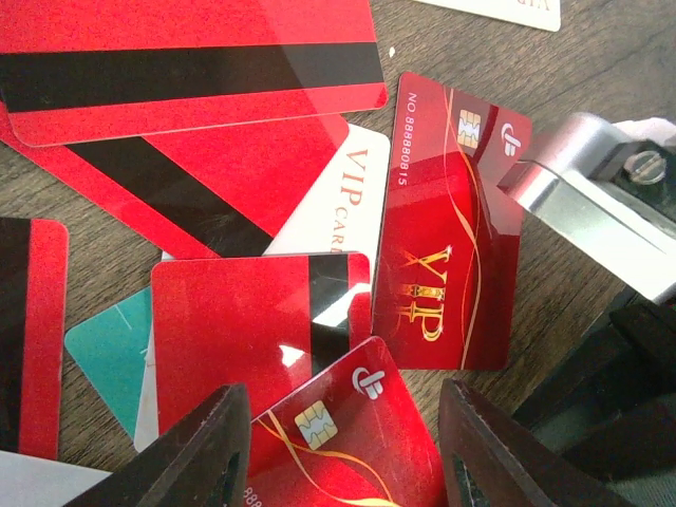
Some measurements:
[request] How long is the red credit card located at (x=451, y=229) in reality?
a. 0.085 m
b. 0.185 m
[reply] a
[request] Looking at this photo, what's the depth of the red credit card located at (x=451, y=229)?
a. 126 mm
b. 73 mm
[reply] a
